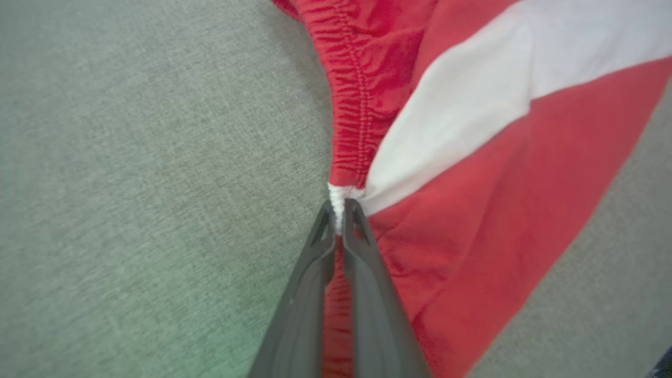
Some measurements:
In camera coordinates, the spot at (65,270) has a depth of 9.6 cm.
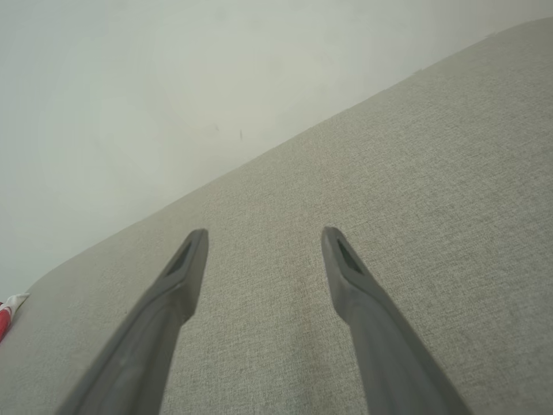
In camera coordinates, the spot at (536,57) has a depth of 28.5 cm.
